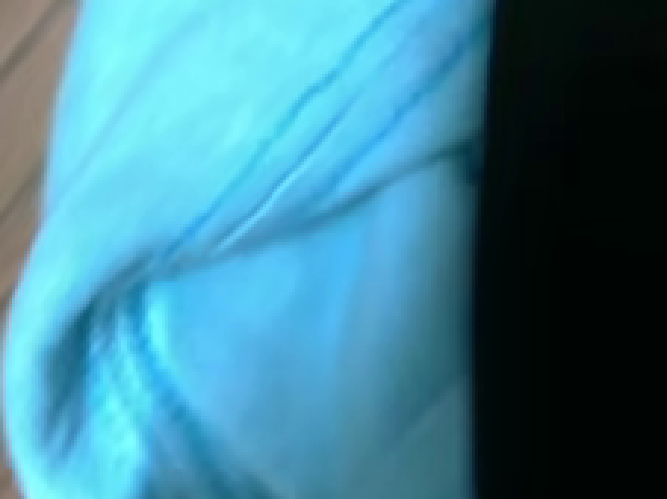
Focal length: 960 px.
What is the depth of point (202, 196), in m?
0.102
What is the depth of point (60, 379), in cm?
11.0
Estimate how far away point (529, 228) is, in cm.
9.9
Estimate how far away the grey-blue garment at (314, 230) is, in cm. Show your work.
True span ≈ 4.9 cm
Edges: (45, 197), (466, 249)
Apparent span = √((466 − 45)² + (249 − 197)²) = 424 px
Depth = focal length × true span ÷ apparent span = 960 × 4.9 ÷ 424 = 11.1 cm
